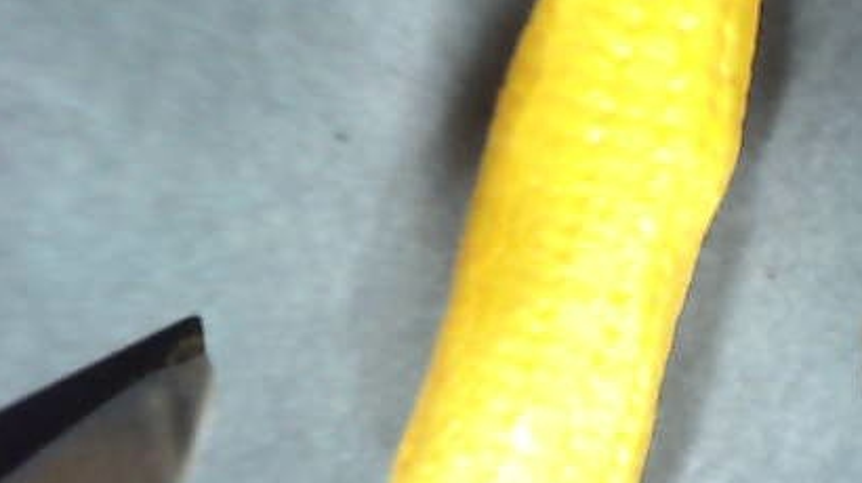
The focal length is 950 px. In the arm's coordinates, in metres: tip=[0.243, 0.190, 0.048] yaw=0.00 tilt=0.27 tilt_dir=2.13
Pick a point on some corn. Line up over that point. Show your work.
Corn: pixel (585, 269)
Spot straight below the gripper: (552, 331)
Gap right in the image ≈ 0.004 m
Gap up in the image ≈ 0.009 m
Image right, in the arm's axes = (cos(yaw), sin(yaw)) = (cos(0.00), sin(0.00)) = (1.000, 0.000)
Image up, in the arm's axes = (-sin(yaw), cos(yaw)) = (0.000, 1.000)
Move = gap right × image right + gap up × image up = 0.004 × (1.000, 0.000) + 0.009 × (0.000, 1.000) = (0.004, 0.009) m
New position = tip + move = (0.243, 0.190) + (0.004, 0.009) = (0.247, 0.199) m
Length of the move = √(0.004² + 0.009²) = 0.010 m
Lined up to begin with (within 0.02 m)? 0.010 < 0.02, so yes
